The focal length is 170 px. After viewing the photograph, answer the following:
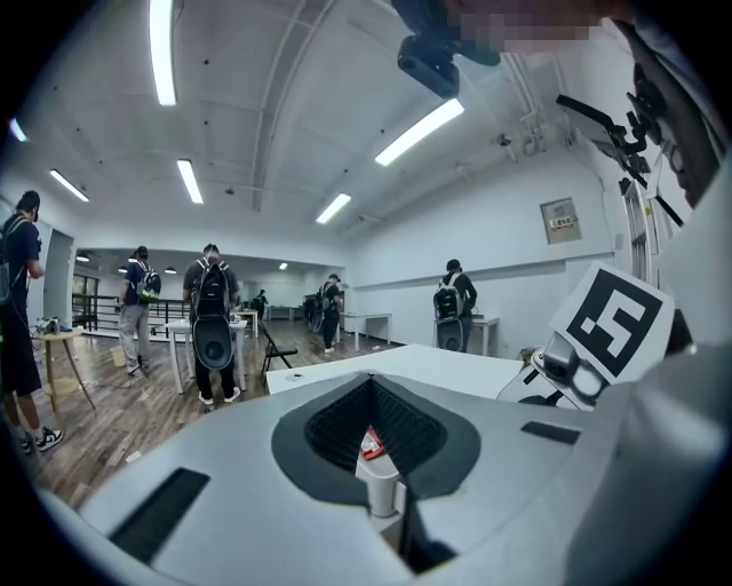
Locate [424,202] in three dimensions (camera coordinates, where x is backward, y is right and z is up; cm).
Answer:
(-297.7, 106.2, 162.9)

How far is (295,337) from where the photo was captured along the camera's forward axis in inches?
168.76

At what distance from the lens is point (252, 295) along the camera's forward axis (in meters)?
4.930

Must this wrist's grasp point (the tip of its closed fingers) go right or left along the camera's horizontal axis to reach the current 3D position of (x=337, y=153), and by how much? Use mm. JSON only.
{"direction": "left", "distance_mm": 502}

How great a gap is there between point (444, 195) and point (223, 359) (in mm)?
3685

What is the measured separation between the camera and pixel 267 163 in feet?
7.419

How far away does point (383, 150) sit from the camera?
68.59 inches

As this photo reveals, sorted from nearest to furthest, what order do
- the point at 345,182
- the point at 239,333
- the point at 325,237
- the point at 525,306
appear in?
the point at 239,333 < the point at 525,306 < the point at 345,182 < the point at 325,237

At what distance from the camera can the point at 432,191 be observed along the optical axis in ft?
9.233

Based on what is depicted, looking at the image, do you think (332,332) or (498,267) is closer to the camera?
(498,267)

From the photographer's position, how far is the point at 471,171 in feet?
7.251

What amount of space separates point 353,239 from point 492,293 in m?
3.761

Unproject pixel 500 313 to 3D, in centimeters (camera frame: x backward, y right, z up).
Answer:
(-210.4, 188.0, -35.4)

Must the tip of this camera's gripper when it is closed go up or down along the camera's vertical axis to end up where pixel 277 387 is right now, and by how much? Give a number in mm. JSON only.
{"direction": "down", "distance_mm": 239}

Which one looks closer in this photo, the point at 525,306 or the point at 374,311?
the point at 525,306

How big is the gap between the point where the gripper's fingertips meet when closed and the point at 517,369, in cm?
67.5

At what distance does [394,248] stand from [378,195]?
1181 millimetres

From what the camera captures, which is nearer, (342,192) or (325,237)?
(342,192)

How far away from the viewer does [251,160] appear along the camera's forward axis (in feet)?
7.435

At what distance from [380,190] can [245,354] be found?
4052mm

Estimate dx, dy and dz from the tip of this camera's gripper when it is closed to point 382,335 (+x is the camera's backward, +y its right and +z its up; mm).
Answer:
(-3918, 327, -1084)

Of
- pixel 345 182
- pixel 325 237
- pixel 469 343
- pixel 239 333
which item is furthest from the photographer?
pixel 325 237

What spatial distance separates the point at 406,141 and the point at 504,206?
62.99 inches

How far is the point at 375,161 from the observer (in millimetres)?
2446

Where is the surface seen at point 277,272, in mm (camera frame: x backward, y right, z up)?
(-5316, -3013, 508)

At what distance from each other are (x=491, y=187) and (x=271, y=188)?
3.901 metres

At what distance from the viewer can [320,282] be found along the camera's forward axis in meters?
5.688
